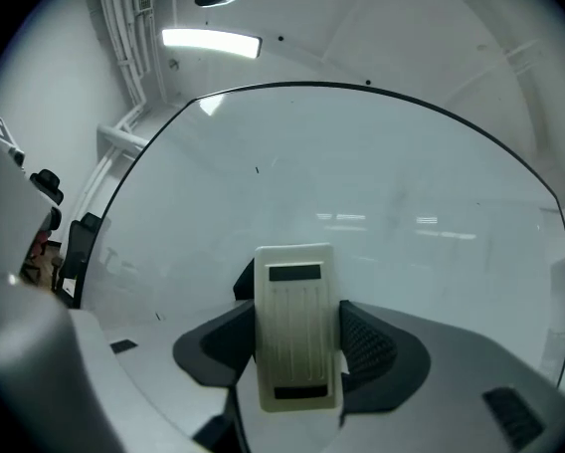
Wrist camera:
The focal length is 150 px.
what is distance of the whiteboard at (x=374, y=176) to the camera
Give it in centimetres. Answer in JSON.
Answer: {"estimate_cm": 13.5}
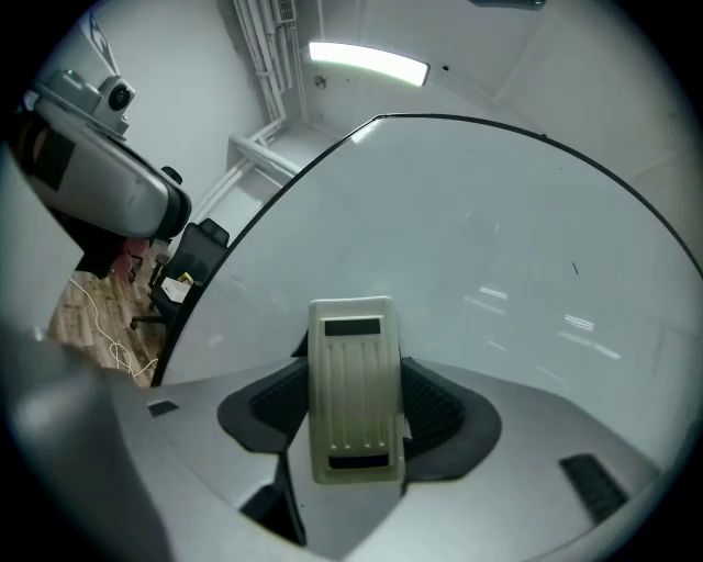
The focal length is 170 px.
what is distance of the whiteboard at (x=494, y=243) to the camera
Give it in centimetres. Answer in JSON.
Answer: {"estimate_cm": 11.2}
